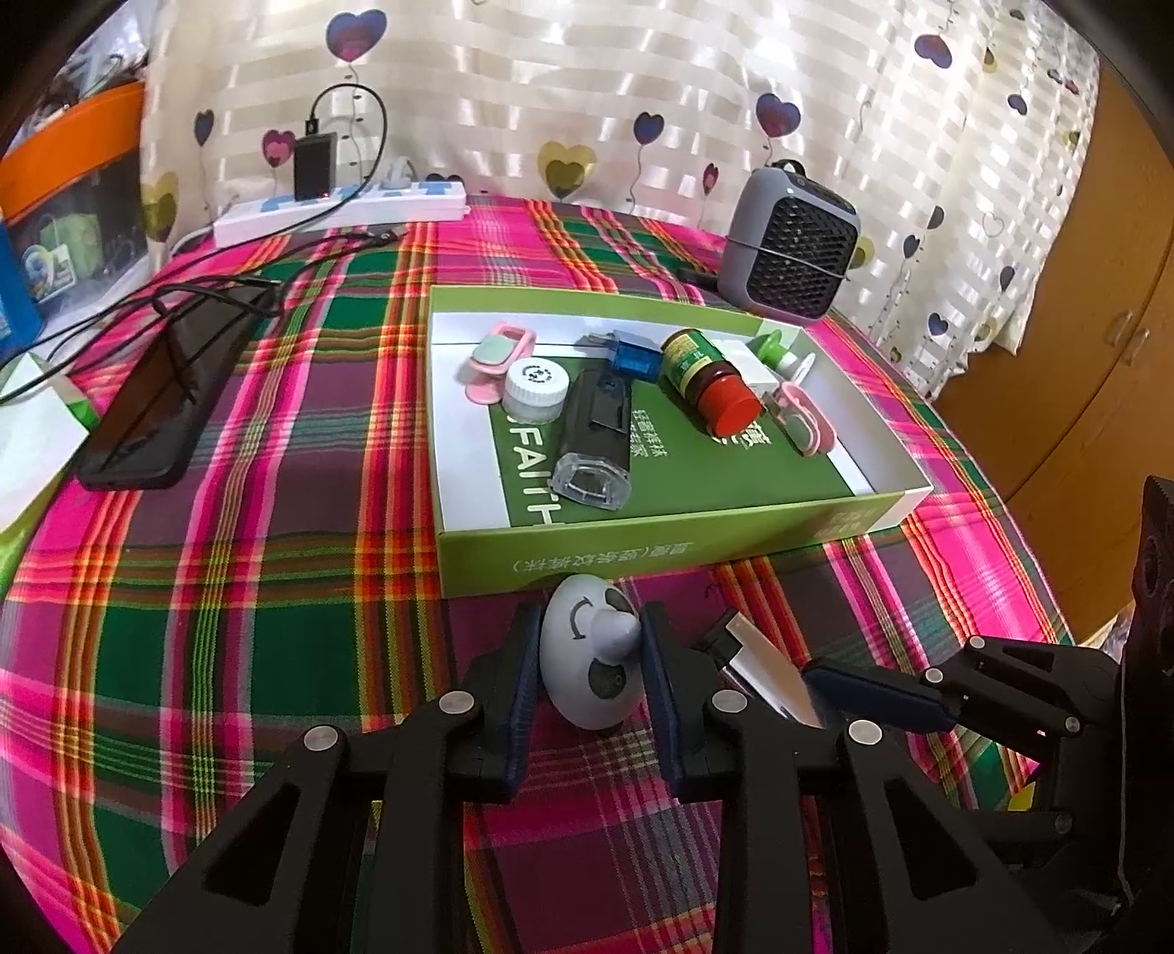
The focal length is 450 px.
If the true camera distance of the grey fan were mistakenly recorded as the distance of the white egg-shaped timer, would the recorded value for the white egg-shaped timer be too high or too low?
too high
If the arm must grab whichever item is horizontally nearer the right edge of the image, which does it take, the power strip or the black torch?
the black torch
Filling the blank in 'the white jar is to the ___ of the grey fan', which word makes it false, left or right?
right
If someone accidentally deleted half the image and the lighter vanished, which half went, left or right?
right
A helper must lay a rope straight from the camera to one object. Which requires the longest rope, the power strip or the red-capped bottle at 709,382?
the power strip
Would 'it's to the right of the white egg-shaped timer' be a correct hint for locating the lighter in this photo?
yes
